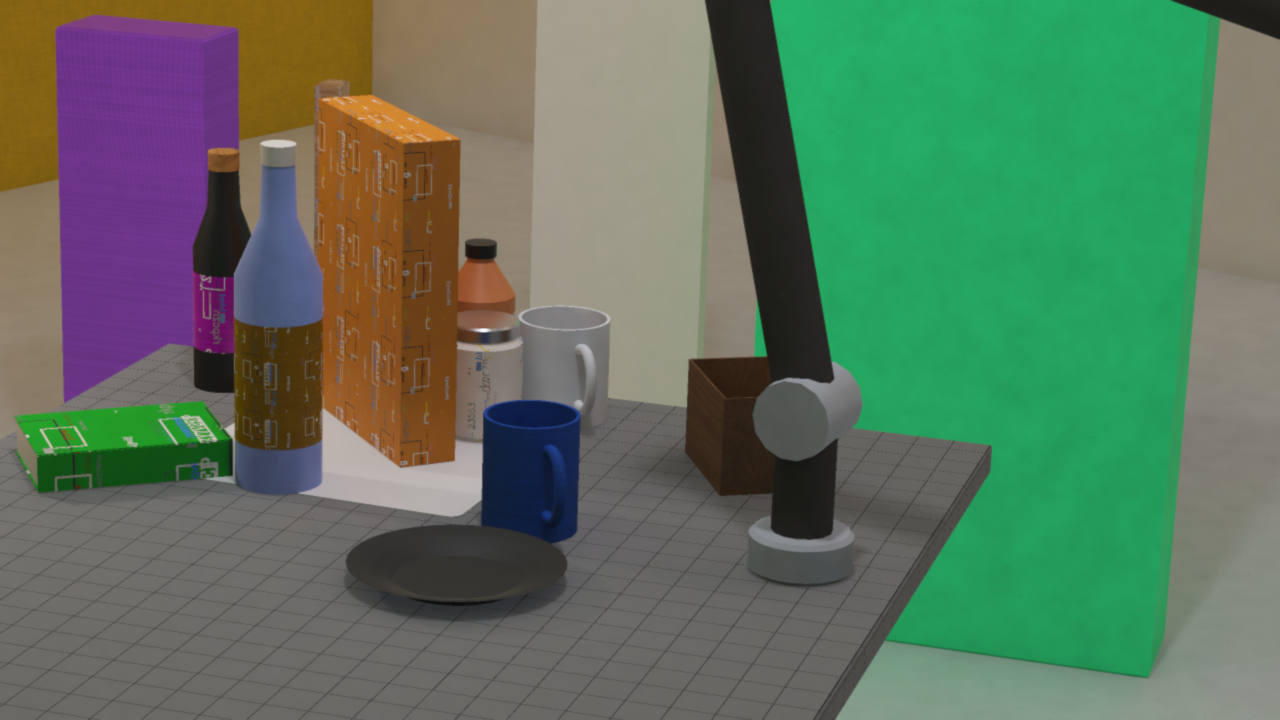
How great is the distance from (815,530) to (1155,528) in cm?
145.6

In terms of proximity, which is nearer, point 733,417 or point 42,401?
point 733,417

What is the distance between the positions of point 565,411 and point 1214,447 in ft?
8.154

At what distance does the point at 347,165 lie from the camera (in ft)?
8.612

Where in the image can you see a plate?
[456,564]

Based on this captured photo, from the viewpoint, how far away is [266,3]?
6.705 m

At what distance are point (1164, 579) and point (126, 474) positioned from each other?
5.672ft

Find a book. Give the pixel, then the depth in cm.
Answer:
(123,446), 250.7 cm

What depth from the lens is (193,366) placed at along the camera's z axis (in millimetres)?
2867

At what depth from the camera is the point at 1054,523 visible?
373.5cm

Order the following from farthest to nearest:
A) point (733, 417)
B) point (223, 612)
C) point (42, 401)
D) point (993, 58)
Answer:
point (42, 401) → point (993, 58) → point (733, 417) → point (223, 612)

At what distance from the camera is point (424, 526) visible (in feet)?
7.841

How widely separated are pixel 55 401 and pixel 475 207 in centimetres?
159.1

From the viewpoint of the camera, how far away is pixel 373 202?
2.576 m

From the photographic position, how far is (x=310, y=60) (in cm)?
686.7

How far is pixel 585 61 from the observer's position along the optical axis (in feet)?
13.315

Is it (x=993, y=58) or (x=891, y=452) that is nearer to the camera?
(x=891, y=452)

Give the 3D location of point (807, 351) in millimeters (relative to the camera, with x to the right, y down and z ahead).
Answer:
(133, -7, 2300)

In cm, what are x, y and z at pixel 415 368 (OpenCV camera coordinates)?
(-19.9, 0.8, 256.3)
